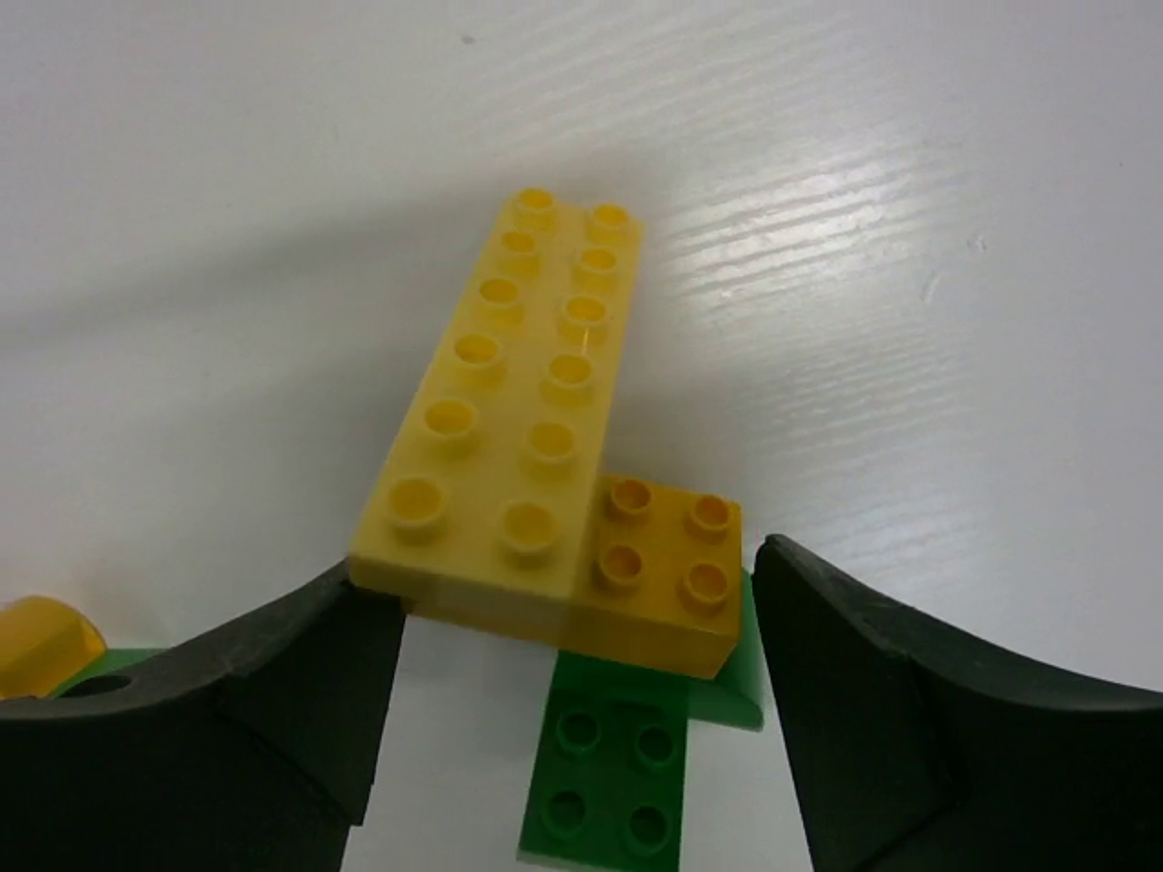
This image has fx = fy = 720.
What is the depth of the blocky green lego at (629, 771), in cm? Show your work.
Real span ≈ 2.5 cm
Edge pixels: (537, 755), (682, 781)
Apparent span = sqrt((682 - 537)^2 + (781 - 755)^2) = 147 px
Distance from the camera = focal length * real span / apparent span = 720 * 2.5 / 147 = 12.2 cm
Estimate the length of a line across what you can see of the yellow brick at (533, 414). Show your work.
Real span ≈ 3.0 cm
Edge pixels: (423, 379), (602, 437)
Apparent span = sqrt((602 - 423)^2 + (437 - 379)^2) = 188 px
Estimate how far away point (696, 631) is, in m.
0.11
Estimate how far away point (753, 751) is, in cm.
19.6
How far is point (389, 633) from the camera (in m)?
0.13
